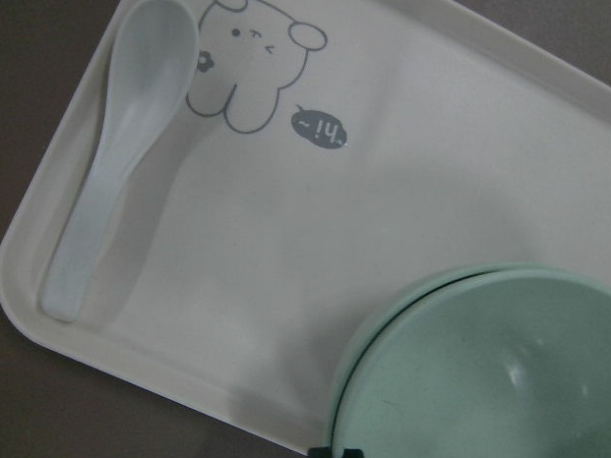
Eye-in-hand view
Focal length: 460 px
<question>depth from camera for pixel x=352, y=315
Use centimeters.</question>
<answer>22.3cm</answer>
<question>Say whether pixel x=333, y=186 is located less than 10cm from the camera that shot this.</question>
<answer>no</answer>
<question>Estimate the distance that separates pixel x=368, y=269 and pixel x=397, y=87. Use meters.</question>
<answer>0.091m</answer>
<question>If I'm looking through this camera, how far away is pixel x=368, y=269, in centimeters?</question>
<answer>22.4cm</answer>
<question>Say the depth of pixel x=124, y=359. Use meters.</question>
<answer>0.208m</answer>
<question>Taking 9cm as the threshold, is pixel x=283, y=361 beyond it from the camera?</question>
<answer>yes</answer>
